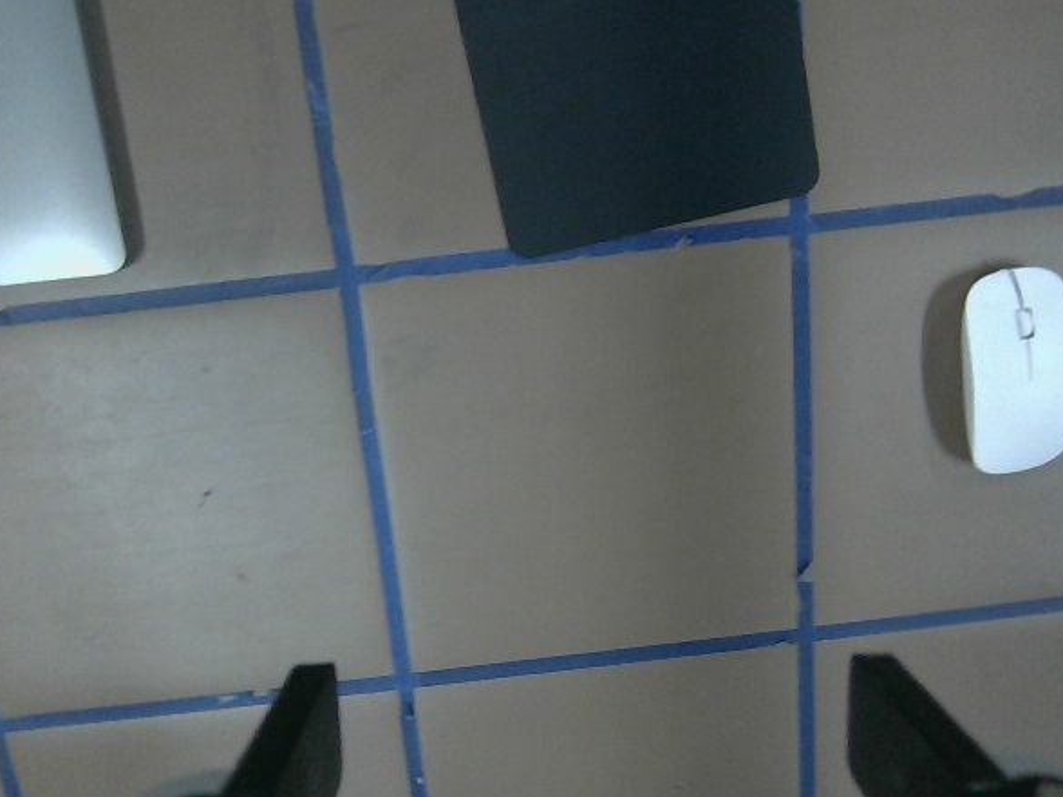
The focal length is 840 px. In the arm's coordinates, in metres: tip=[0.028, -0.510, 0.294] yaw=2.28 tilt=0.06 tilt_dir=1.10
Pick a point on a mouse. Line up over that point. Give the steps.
Mouse: at (1018, 329)
Going straight down, the gripper lands at: (535, 386)
Gap right in the picture ≈ 0.252 m
Gap up in the picture ≈ 0.028 m
Picture right, in the arm's axes = (cos(yaw), sin(yaw)) = (cos(2.28), sin(2.28)) = (-0.651, 0.759)
Picture up, in the arm's axes = (-sin(yaw), cos(yaw)) = (-0.759, -0.651)
Move = gap right · picture right + gap up · picture up = 0.252 · (-0.651, 0.759) + 0.028 · (-0.759, -0.651) = (-0.185, 0.173) m
Goal = tip + move = (0.028, -0.510) + (-0.185, 0.173) = (-0.157, -0.337) m
Length of the move = √((-0.185)² + 0.173²) = 0.253 m
Lined up to begin with (within 0.02 m)? 0.253 ≥ 0.02, so no
